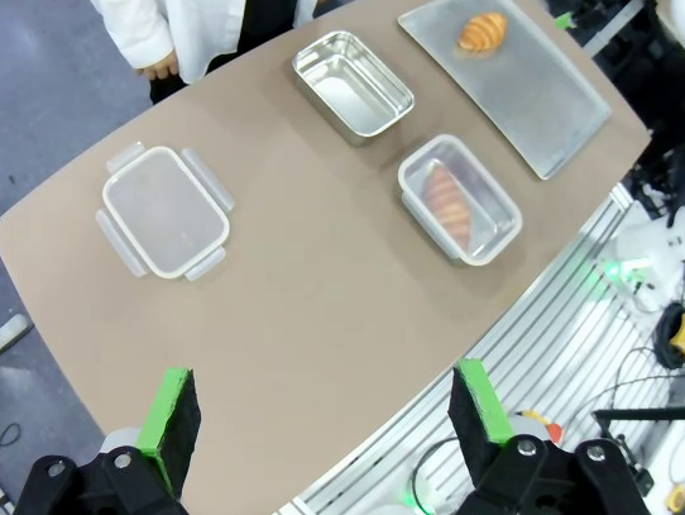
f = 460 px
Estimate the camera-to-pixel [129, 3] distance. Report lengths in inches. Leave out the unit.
20.9
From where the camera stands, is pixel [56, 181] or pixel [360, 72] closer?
pixel [56, 181]
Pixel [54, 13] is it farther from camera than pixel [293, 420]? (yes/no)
yes
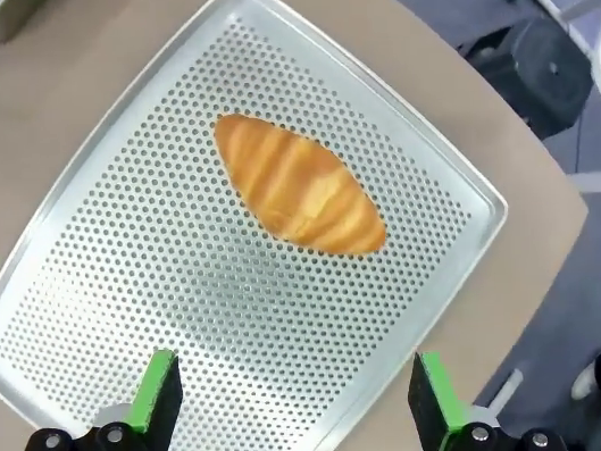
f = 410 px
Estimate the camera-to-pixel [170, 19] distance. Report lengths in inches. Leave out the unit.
11.7
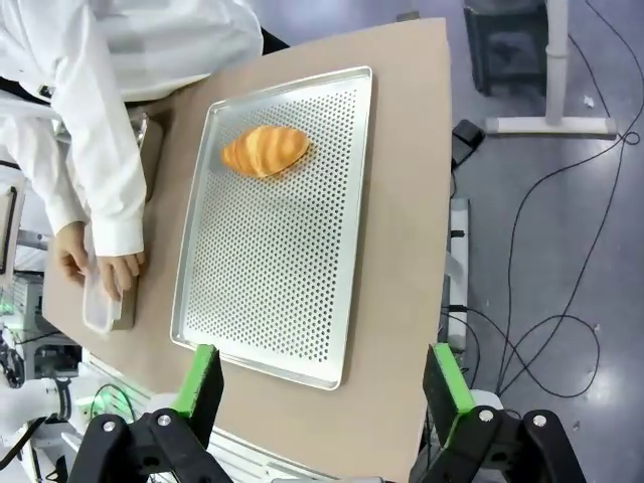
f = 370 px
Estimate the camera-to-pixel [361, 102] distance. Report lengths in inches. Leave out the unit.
17.7
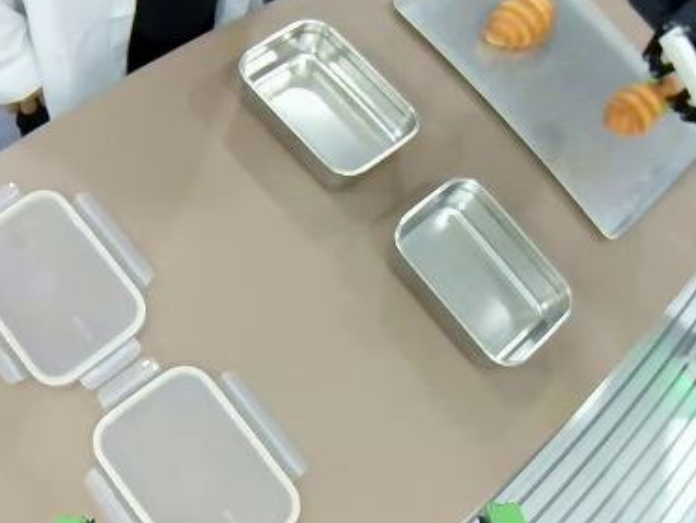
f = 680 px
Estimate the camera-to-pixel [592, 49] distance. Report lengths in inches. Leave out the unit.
36.2
